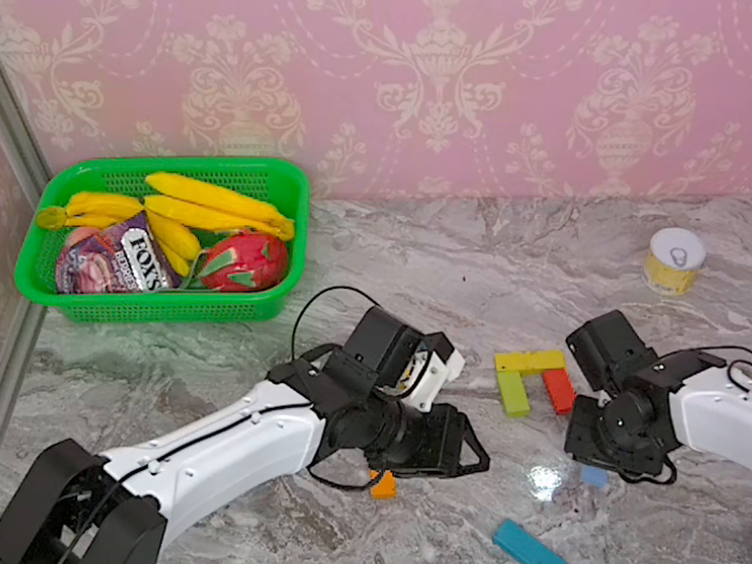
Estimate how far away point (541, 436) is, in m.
0.992
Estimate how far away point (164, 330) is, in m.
1.091
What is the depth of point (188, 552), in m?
0.896
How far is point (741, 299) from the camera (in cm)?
112.5
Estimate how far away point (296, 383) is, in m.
0.645
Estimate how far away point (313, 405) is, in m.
0.626
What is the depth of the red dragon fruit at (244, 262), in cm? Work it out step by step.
True size ≈ 12.6 cm
Edge pixels: (196, 262), (291, 262)
Apparent size = 291 - 196 = 95 px
Focal length ≈ 790 px
Depth = focal length × true size / apparent size = 790 × 12.6 / 95 = 104.8 cm
